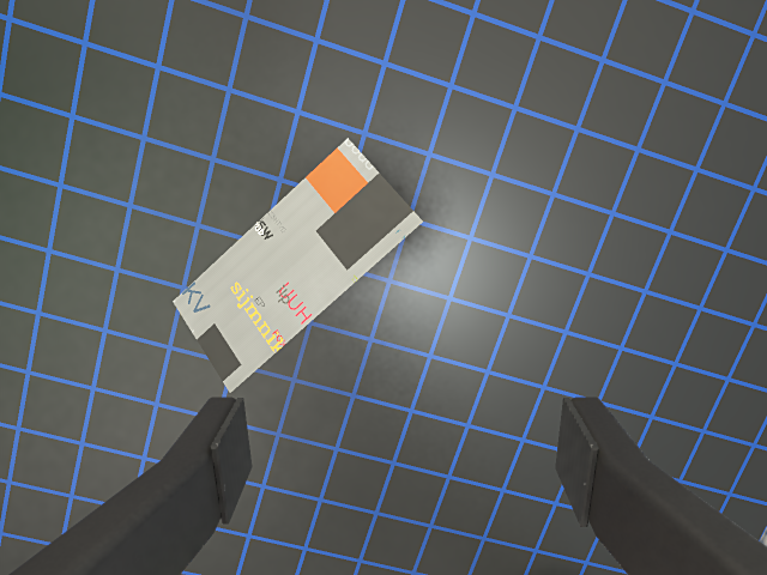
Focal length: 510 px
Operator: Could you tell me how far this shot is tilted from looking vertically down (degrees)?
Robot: 13
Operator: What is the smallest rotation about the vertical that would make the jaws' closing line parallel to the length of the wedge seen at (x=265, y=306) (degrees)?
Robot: 41
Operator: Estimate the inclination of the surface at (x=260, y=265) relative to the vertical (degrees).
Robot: 59
